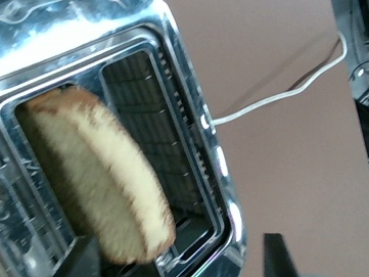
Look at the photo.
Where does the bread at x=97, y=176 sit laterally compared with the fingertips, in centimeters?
Compared with the fingertips, the bread at x=97, y=176 sits off to the side by 4 centimeters left.
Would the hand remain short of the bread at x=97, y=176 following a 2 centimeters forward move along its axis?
Yep
